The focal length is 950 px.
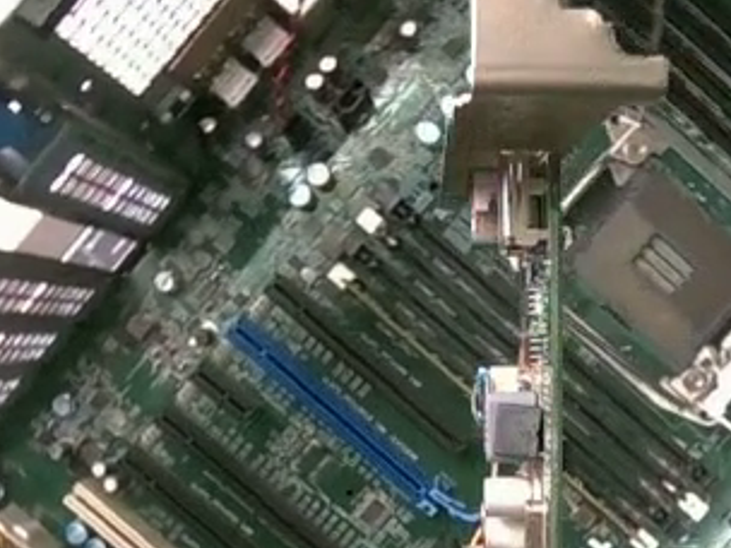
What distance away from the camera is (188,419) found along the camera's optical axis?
34.3 cm

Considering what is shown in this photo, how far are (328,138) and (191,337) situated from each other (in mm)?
86

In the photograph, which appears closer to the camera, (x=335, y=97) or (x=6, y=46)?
(x=6, y=46)

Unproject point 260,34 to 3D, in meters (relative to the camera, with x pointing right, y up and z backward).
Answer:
(-0.034, 0.079, -0.335)

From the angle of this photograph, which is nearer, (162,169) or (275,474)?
(162,169)

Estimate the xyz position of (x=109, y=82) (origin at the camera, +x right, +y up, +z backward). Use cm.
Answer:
(-7.4, 5.5, -29.5)

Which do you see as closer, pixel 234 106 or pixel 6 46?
pixel 6 46

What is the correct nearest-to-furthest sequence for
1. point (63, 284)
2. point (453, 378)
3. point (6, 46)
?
point (6, 46) → point (63, 284) → point (453, 378)

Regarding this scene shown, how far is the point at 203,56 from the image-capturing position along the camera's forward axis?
32.8 centimetres

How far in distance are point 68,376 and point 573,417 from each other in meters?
0.182

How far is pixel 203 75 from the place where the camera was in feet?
1.093

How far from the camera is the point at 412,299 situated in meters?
0.334

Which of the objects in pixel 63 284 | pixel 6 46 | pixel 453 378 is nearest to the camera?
pixel 6 46

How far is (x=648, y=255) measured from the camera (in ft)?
1.089

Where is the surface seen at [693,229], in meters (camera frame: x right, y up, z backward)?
(0.115, 0.016, -0.329)

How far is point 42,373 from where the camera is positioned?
35.1cm

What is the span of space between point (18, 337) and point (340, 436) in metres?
0.109

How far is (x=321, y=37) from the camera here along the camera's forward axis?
1.133 feet

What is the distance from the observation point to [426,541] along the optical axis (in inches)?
13.08

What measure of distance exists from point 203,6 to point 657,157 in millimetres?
159

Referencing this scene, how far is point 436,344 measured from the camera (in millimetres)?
335

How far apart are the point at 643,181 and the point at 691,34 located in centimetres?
5.3

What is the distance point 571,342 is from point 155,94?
0.529 ft
